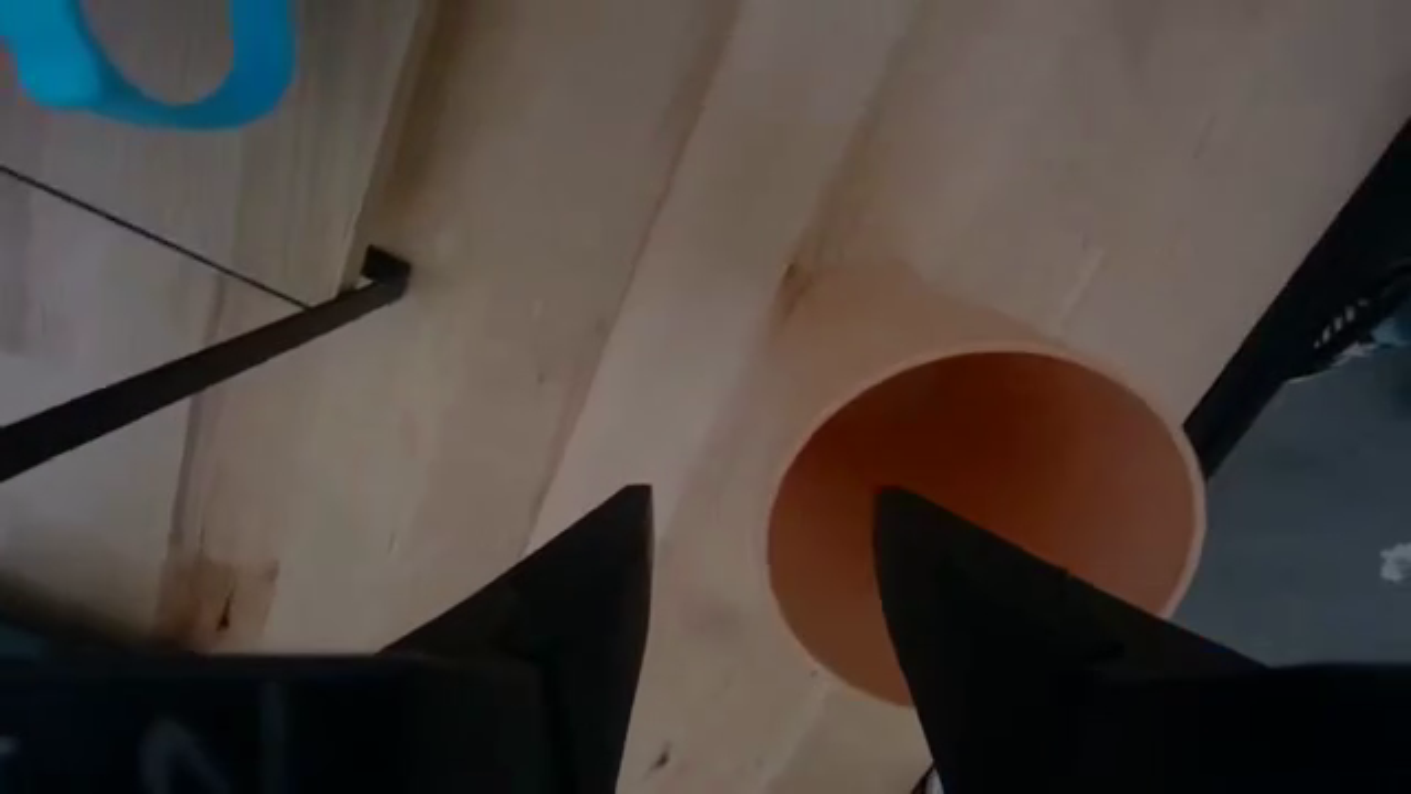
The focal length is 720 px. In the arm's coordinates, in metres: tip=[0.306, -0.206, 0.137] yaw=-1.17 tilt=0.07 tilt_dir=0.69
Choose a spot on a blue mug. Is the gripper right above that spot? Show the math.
Blue mug: pixel (71, 78)
Going straight down, the gripper lands at: (748, 337)
Error right in the image ≈ -0.120 m
Error up in the image ≈ 0.068 m
Image right, in the arm's axes = (cos(yaw), sin(yaw)) = (cos(-1.17), sin(-1.17)) = (0.390, -0.921)
Image up, in the arm's axes = (-sin(yaw), cos(yaw)) = (0.921, 0.390)
Move = error right × image right + error up × image up = -0.120 × (0.390, -0.921) + 0.068 × (0.921, 0.390) = (0.016, 0.137) m
New position = tip + move = (0.306, -0.206) + (0.016, 0.137) = (0.322, -0.069) m
Distance to move = √(0.016² + 0.137²) = 0.138 m
Lined up (within 0.02 m)? 0.138 ≥ 0.02, so no
